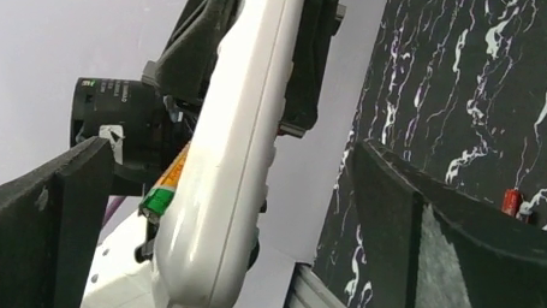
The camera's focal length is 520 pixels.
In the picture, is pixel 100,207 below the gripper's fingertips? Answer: Yes.
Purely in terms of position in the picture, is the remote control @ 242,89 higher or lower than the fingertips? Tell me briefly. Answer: In the picture, the remote control @ 242,89 appears higher than the fingertips.
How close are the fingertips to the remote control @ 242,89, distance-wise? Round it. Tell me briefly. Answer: From the fingertips, the distance to the remote control @ 242,89 comes to 2 centimeters.
